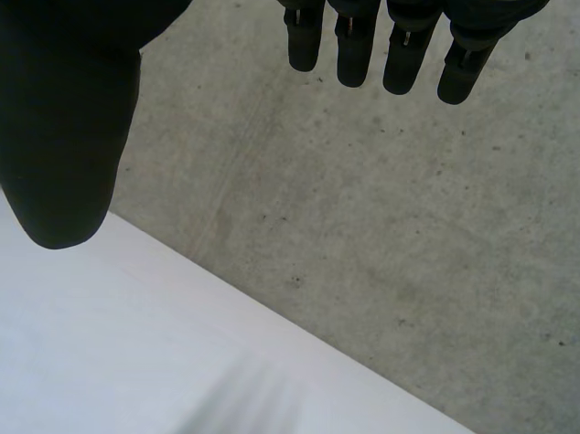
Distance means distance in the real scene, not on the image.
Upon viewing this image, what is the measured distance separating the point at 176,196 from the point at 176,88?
219mm

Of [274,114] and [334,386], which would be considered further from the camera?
[274,114]

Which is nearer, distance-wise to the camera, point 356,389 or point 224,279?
point 356,389

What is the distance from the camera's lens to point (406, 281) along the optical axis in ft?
2.107

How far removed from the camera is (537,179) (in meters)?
0.587

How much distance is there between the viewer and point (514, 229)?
59.9 centimetres

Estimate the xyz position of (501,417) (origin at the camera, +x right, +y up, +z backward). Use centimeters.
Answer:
(36.4, -34.5, -62.1)

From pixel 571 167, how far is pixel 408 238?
276mm

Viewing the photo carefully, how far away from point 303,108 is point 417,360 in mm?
502

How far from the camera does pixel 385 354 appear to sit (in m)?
0.659

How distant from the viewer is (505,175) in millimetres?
597

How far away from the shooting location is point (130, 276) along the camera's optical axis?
54.9 cm

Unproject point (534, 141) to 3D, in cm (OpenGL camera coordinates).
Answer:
(39.8, 12.4, -58.4)

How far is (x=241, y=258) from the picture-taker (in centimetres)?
70.8

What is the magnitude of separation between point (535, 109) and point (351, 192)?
0.323 metres

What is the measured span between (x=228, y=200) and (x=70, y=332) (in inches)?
14.91

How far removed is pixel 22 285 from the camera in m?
0.411

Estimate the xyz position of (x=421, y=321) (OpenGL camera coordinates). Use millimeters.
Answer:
(233, -185, -641)

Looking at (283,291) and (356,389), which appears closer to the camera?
(356,389)

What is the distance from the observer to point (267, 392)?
17.76 inches

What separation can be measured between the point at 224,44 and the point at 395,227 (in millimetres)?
475
